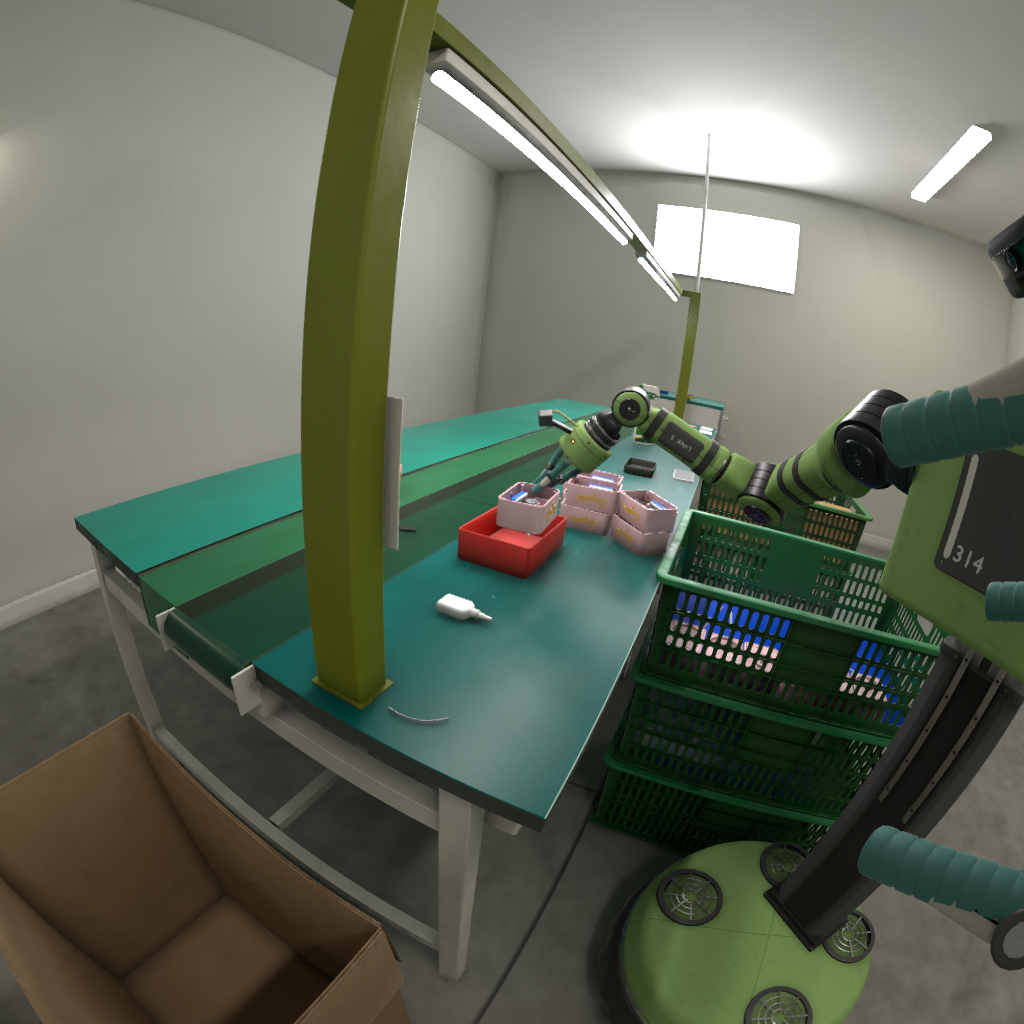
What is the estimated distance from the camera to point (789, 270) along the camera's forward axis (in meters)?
3.217

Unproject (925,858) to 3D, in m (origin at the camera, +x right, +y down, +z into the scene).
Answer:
(0.092, 0.077, 0.063)

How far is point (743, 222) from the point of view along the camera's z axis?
3255 millimetres

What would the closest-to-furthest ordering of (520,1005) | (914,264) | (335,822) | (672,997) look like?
(672,997)
(520,1005)
(335,822)
(914,264)

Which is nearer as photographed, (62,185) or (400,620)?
(400,620)

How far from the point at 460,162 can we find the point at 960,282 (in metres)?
4.311

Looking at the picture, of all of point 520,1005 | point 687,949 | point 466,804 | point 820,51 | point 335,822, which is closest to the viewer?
point 466,804

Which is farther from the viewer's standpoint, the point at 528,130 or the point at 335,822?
the point at 335,822

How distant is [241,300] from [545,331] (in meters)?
2.767

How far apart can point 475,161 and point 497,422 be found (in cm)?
300.2

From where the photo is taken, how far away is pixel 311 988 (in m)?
0.607

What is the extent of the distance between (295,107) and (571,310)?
2.832 meters

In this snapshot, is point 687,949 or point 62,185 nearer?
point 687,949

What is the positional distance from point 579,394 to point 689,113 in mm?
2563

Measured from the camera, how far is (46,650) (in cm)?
129.7

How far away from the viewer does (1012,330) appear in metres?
2.383

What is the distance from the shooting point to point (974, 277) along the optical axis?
8.127 feet

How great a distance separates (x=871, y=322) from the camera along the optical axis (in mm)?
3051

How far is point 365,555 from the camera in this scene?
1.515ft

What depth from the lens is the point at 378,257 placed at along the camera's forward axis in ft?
1.213

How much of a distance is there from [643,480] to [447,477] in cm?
63.6

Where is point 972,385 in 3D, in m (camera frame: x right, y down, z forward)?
(0.088, -0.024, 0.064)

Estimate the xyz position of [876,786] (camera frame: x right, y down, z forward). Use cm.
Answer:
(56.3, 42.4, 54.0)
